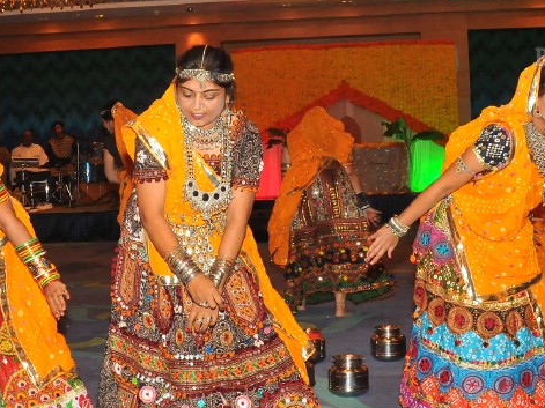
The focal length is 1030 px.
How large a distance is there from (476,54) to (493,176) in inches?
583

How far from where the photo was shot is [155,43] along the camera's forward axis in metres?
17.8

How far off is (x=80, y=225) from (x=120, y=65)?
5999 millimetres

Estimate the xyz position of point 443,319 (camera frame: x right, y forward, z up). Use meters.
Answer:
(0.65, 3.97, -0.44)

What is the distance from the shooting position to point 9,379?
3646mm

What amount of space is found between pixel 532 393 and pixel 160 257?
1.50m

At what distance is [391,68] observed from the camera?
17282 millimetres

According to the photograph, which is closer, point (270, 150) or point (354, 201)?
point (354, 201)

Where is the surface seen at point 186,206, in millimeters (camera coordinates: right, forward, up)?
(-281, 3345, -7)

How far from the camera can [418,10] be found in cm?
1700

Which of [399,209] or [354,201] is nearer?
[354,201]

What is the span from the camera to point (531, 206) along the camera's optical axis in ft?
12.9

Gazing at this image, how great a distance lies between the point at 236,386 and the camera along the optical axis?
3.34m

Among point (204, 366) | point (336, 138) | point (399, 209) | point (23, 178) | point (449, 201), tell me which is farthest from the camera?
point (23, 178)

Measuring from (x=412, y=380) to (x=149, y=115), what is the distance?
1.62 meters

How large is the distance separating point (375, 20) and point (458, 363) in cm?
1363

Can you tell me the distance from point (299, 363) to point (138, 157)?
3.10 ft

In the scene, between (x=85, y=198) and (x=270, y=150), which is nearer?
(x=270, y=150)

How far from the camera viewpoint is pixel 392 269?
9.21 meters

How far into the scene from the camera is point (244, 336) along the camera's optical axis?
337 cm

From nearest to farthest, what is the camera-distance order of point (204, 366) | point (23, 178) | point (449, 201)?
point (204, 366) < point (449, 201) < point (23, 178)

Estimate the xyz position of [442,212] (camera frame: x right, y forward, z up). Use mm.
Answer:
(654, 4020, -31)

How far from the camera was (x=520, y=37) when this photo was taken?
18.2 metres
